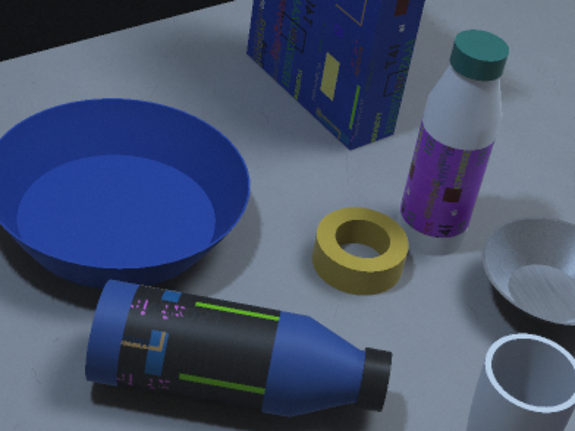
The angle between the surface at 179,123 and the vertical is 26°.
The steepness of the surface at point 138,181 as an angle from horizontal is 0°.
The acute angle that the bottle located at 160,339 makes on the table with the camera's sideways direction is 8°.
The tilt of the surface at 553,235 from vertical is 43°.
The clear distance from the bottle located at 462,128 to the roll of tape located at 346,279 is 0.9 cm.
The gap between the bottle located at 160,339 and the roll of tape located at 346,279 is 5.9 cm.
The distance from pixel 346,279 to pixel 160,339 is 13.3 cm.
